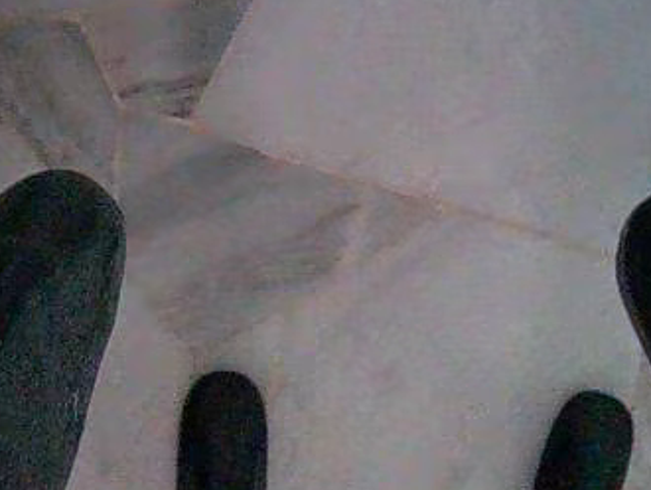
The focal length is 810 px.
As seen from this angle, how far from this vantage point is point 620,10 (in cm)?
71.1

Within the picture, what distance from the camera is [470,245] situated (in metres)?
0.69

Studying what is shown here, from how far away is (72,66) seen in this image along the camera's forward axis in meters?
0.64

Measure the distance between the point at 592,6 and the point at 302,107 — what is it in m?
0.28

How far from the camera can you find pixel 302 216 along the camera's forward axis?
67.1 centimetres

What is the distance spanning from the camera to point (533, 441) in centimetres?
69.8

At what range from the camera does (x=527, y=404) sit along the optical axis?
698 millimetres

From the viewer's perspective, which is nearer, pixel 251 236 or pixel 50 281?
pixel 50 281

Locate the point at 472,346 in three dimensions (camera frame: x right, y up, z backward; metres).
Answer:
(0.124, -0.085, -0.692)

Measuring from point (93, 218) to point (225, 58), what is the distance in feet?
1.93

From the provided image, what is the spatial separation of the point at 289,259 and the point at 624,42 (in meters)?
0.36

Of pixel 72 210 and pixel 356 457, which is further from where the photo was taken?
pixel 356 457

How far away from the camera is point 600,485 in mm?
668

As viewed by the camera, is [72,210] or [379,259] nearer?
[72,210]

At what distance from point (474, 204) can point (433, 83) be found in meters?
0.11

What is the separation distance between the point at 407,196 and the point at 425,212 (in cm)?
2.0

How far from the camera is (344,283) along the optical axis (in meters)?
0.68

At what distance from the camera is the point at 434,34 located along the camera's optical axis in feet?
2.25

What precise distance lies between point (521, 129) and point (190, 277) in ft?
1.02

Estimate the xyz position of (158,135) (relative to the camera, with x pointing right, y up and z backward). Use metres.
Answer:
(-0.137, 0.090, -0.652)

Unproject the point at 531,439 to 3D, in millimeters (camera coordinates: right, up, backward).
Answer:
(174, -163, -698)
